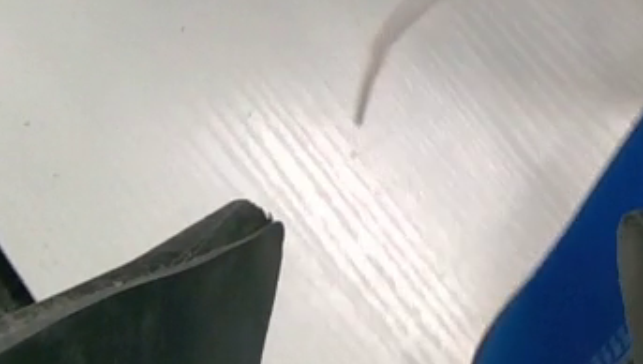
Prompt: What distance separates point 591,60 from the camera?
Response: Around 25.1 cm

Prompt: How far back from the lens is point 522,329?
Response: Around 21.2 cm

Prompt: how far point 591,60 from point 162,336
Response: Around 19.4 cm

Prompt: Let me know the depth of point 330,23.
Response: Around 28.6 cm

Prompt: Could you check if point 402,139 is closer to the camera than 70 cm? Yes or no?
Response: Yes

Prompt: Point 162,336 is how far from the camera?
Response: Around 9.8 cm

